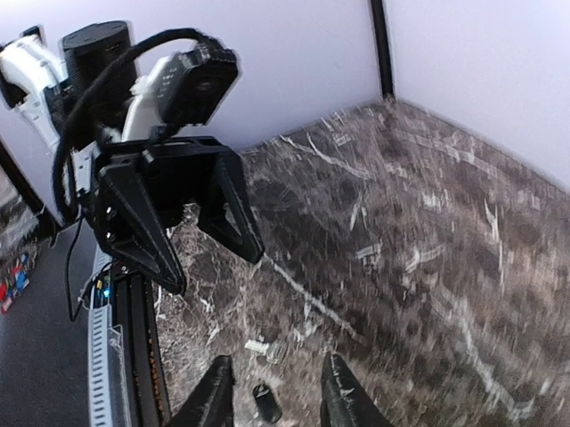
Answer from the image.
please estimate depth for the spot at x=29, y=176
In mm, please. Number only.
580

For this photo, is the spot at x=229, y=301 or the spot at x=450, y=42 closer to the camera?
spot at x=229, y=301

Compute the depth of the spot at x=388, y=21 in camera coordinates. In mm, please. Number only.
673

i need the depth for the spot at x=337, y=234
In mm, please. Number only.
447

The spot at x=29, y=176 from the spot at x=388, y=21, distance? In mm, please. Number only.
1011

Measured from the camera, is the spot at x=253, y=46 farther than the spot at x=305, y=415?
yes

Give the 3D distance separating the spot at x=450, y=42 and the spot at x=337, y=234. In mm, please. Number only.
513

